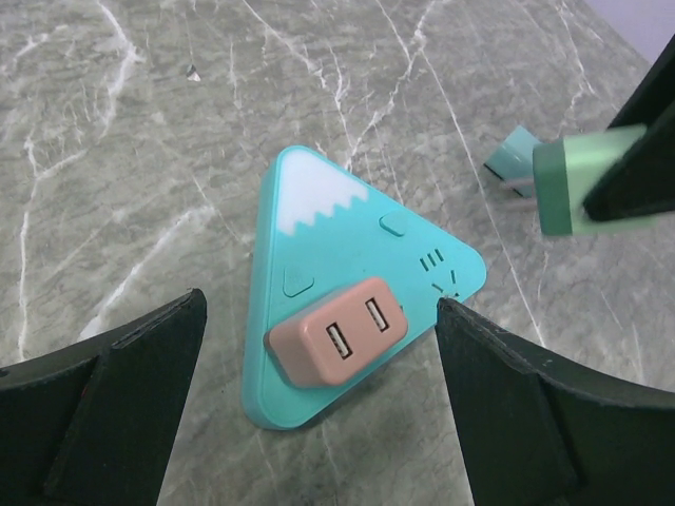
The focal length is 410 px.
Question: Which is closer to your fingertips, the plug at <327, 343> or the teal power strip at <331, 232>?
(A) the plug
(B) the teal power strip
Answer: A

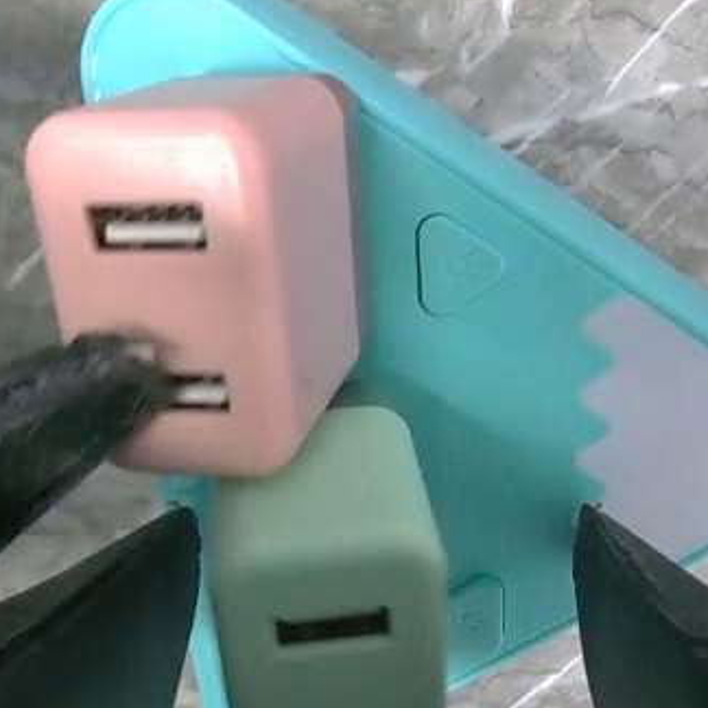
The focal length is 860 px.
Question: Which is closer to your fingertips, the pink cube charger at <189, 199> or the pale green plug?
(A) the pale green plug
(B) the pink cube charger
Answer: A

